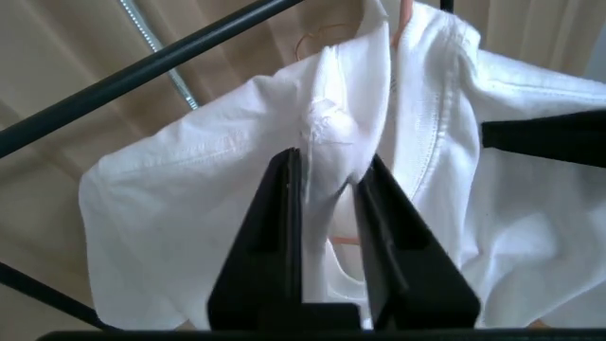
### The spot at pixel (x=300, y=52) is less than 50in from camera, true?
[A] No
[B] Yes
B

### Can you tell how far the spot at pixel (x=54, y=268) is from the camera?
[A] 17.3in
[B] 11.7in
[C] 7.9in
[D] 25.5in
D

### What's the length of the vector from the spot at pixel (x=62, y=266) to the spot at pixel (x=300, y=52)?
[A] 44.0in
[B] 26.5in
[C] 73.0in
B

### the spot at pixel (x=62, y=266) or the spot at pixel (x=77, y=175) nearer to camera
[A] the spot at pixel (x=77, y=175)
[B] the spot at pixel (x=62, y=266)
A

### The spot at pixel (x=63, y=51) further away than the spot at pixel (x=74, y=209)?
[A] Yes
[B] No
B

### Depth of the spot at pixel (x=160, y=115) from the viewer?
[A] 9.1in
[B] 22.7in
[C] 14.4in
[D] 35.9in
B

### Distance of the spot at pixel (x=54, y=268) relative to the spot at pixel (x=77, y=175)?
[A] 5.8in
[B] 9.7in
B

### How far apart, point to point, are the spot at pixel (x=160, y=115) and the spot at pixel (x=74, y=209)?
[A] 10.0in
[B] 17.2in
A

